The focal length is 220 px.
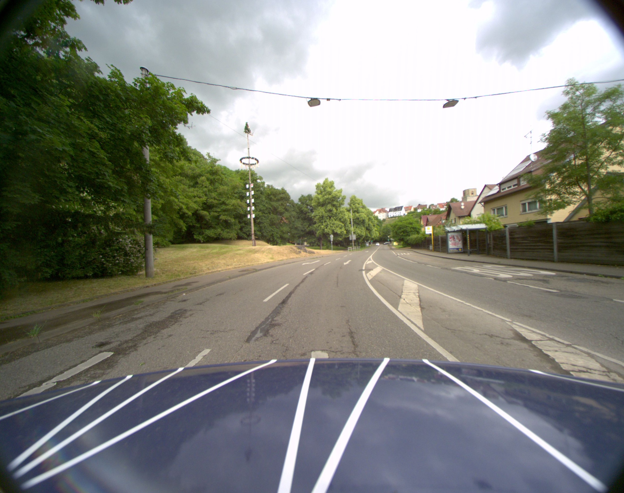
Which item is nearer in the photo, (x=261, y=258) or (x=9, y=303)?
(x=9, y=303)

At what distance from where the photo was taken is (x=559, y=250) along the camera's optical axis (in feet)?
36.7

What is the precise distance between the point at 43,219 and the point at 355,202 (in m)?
59.0

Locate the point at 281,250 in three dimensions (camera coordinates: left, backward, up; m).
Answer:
(3.98, -27.23, -0.22)

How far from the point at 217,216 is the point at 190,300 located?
107ft

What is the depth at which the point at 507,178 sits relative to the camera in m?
27.4

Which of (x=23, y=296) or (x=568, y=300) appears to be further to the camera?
(x=23, y=296)

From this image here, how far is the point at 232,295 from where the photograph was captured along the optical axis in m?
7.92

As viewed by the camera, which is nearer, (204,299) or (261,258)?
(204,299)

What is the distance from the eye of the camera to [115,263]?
1021cm

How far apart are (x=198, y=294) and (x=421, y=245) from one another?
39354 mm

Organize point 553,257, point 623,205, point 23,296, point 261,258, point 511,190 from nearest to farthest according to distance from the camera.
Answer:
point 23,296 → point 623,205 → point 553,257 → point 261,258 → point 511,190

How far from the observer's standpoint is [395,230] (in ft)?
165

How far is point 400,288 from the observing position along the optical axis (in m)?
8.30

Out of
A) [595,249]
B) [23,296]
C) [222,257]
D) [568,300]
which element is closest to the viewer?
[568,300]

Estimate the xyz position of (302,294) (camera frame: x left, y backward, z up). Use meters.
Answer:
(0.36, -7.66, -1.59)

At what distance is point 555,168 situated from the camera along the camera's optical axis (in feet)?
36.5

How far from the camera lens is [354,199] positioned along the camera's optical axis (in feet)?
200

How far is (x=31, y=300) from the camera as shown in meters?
6.96

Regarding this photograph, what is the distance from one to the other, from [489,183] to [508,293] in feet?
141

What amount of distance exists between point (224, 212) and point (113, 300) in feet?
106

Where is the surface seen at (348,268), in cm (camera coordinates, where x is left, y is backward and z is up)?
(-253, -1552, -137)

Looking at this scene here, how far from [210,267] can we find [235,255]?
7.12 m
